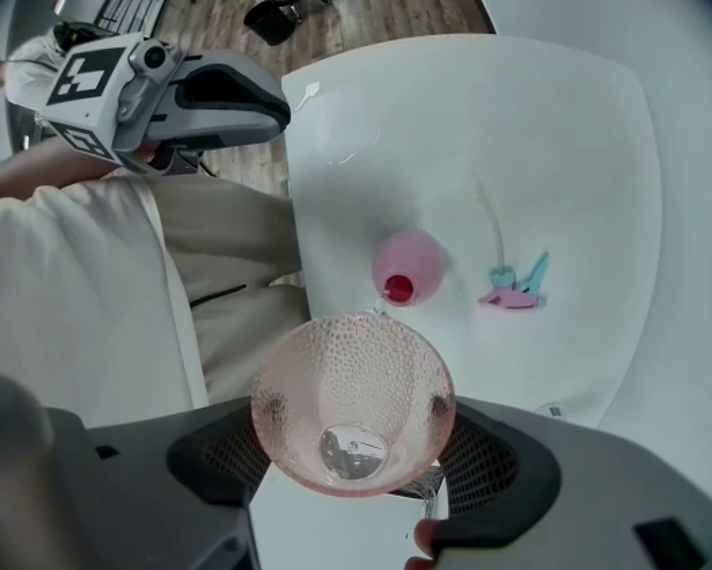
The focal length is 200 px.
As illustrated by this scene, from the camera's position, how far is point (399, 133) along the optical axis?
0.761 feet

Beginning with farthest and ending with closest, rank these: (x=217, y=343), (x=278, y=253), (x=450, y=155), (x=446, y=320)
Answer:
(x=278, y=253) > (x=446, y=320) > (x=450, y=155) > (x=217, y=343)

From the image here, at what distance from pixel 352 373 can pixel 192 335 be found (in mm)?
180

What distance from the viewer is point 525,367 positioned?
250 mm

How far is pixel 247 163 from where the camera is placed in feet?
3.824

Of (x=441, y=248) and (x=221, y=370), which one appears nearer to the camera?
(x=221, y=370)

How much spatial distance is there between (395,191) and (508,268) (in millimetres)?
178

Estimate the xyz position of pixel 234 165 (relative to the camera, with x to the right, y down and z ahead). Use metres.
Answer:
(-0.826, -0.827, 1.197)

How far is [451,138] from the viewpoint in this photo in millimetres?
215

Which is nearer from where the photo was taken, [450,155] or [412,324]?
[450,155]

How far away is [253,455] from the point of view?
0.065m

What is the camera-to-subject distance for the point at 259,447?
0.070 meters

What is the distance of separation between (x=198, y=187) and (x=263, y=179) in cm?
115.4

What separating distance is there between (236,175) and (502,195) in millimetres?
1549

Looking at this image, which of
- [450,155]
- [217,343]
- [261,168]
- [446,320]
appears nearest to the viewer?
[217,343]

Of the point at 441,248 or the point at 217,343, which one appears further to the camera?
the point at 441,248

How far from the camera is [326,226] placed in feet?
0.968

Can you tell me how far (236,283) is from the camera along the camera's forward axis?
0.237 metres

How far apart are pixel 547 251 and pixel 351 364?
29.1 cm

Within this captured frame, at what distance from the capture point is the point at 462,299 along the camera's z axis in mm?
262

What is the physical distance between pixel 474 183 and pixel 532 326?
213mm

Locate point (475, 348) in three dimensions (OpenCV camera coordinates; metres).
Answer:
(0.179, 0.093, 0.271)

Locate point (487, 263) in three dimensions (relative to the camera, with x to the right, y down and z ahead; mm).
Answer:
(171, -30, 240)
